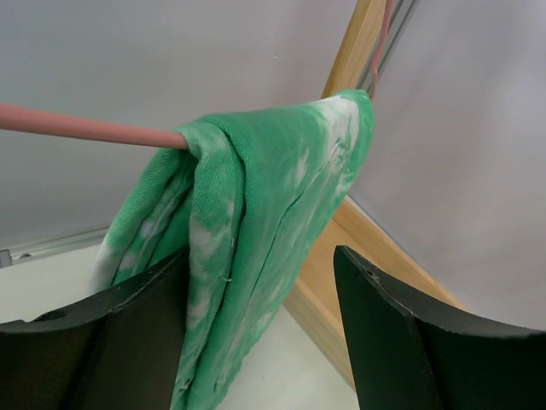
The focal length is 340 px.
In camera coordinates, the cloth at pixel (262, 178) has a depth of 5 inches.
